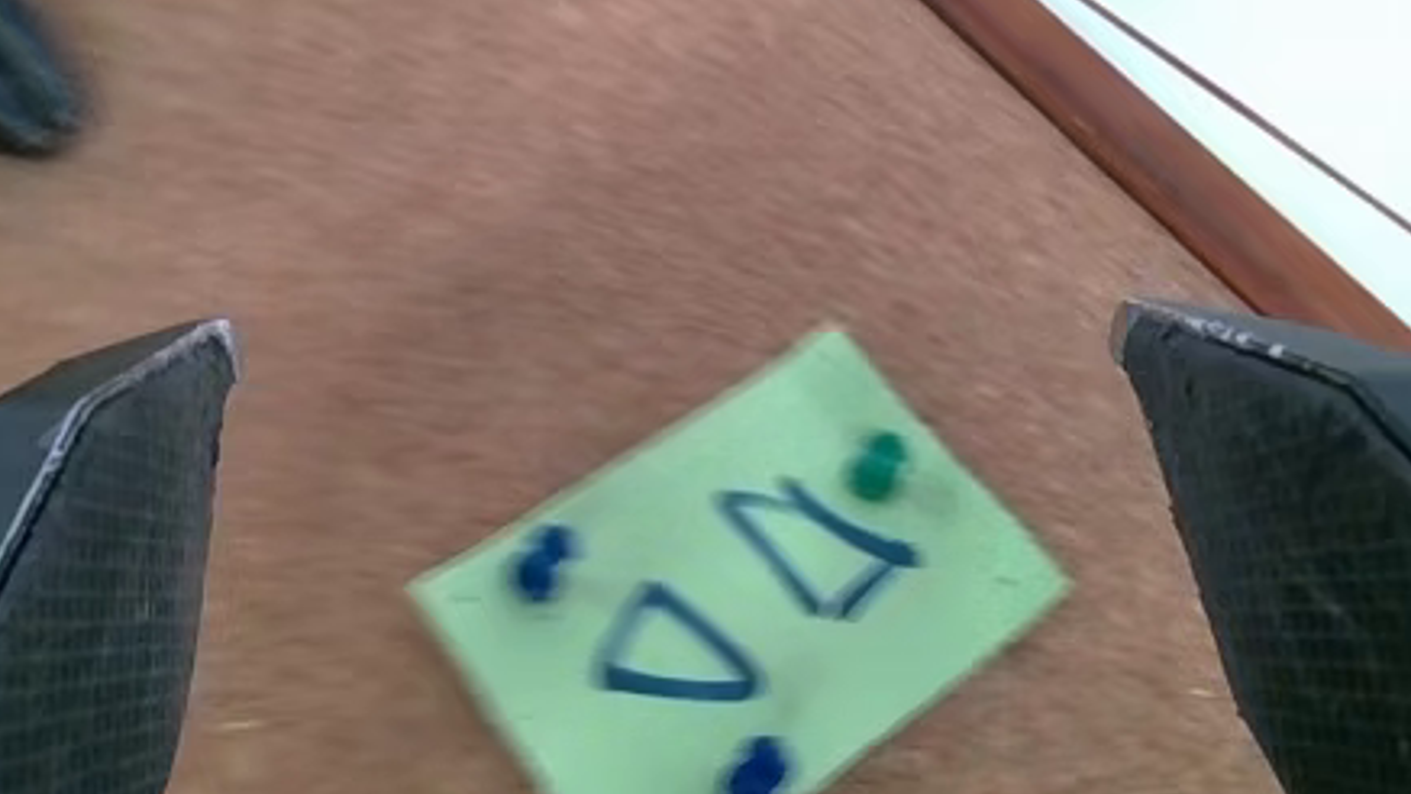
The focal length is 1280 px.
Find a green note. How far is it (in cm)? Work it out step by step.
Location: (741, 601)
Edge pixels: (634, 454), (854, 757)
Size in pixels = sqrt((854 - 634)^2 + (757 - 454)^2) = 374 px
True size: about 5.2 cm
Depth = focal length * true size / size in pixels = 1280 * 5.2 / 374 = 17.8 cm
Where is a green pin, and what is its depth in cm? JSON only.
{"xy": [876, 466], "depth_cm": 19.0}
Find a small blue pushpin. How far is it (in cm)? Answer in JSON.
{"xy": [757, 779], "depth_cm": 16.6}
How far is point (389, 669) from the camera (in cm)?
17.4
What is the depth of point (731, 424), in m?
0.195
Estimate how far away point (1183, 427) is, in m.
0.093
